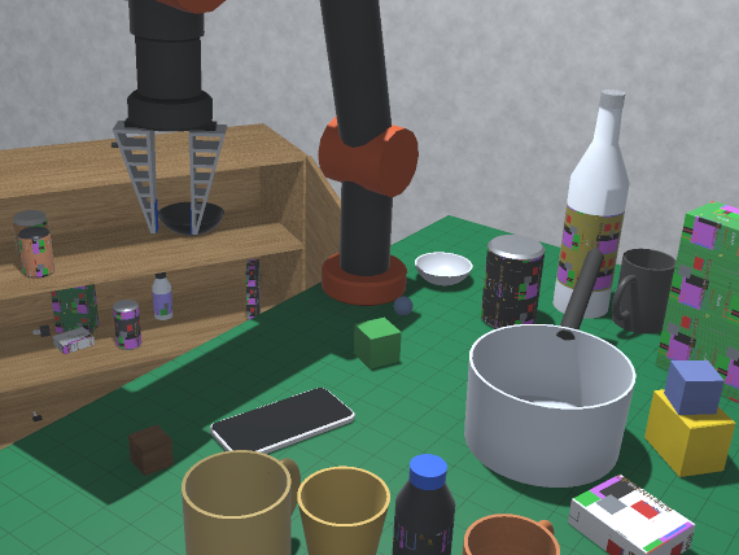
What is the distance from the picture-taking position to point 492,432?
0.908 meters

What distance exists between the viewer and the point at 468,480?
90.8 cm

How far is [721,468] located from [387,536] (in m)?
0.364

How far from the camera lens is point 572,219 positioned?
3.915 ft

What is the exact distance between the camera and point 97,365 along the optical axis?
7.757ft

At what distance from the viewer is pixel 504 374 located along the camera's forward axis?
3.370 feet

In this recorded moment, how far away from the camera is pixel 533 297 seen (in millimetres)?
1178

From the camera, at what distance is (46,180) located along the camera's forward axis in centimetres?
214.3

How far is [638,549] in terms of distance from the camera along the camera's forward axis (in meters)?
0.787

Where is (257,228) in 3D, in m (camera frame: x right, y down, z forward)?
(-0.318, -0.138, 2.578)

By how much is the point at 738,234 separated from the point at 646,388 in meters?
0.211

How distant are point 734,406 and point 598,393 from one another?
0.177 m

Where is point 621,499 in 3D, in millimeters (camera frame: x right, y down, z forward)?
(235, 207, 843)

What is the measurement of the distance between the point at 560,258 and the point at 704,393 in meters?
0.363

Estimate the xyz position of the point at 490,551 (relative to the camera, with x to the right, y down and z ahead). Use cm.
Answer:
(9.8, 22.2, 73.3)

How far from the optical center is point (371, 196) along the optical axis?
3.933 ft

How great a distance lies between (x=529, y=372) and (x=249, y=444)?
0.328 metres

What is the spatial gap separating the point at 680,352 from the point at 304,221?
1.498 metres
